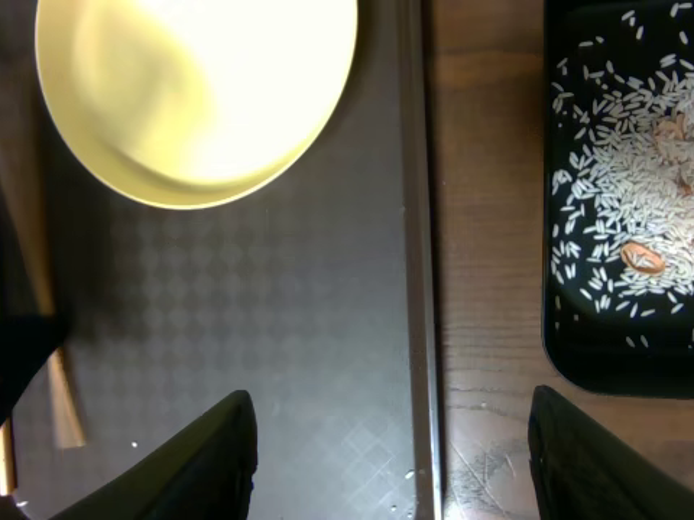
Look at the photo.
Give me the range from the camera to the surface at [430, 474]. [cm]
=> It's roughly 24.5cm from the lens.
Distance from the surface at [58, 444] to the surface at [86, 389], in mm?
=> The distance is about 43mm.
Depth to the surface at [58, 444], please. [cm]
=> Roughly 31.0cm from the viewpoint.
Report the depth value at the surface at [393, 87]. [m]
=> The depth is 0.239m.
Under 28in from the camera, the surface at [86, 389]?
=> yep
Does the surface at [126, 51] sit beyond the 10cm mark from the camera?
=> yep
